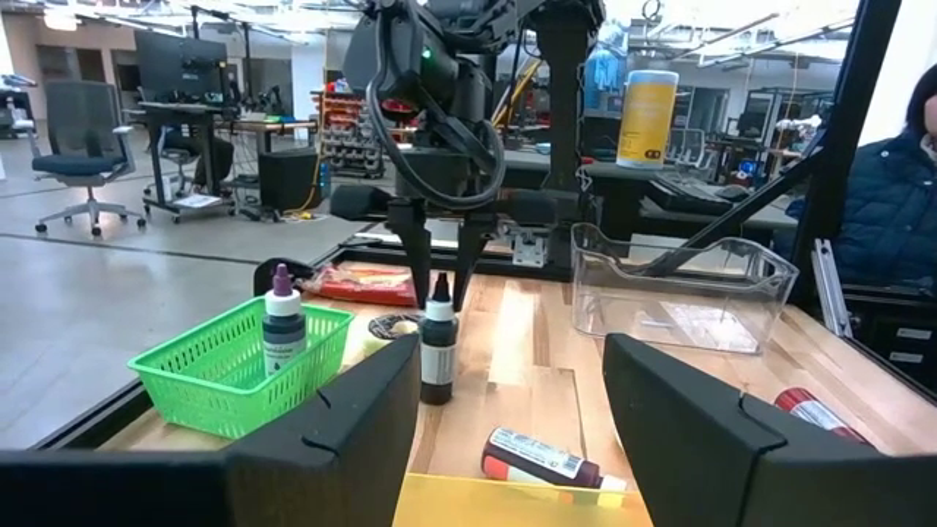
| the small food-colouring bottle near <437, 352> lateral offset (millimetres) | left by 42 |
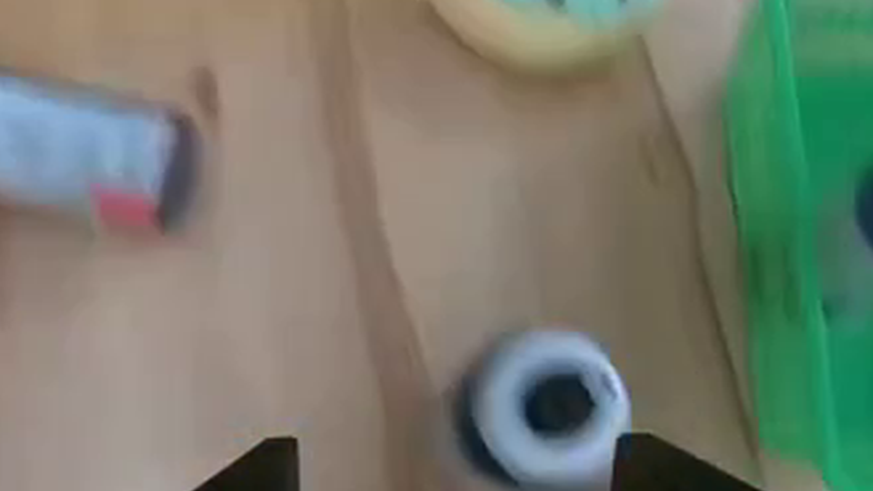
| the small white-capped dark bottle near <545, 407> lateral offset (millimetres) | right by 18 |
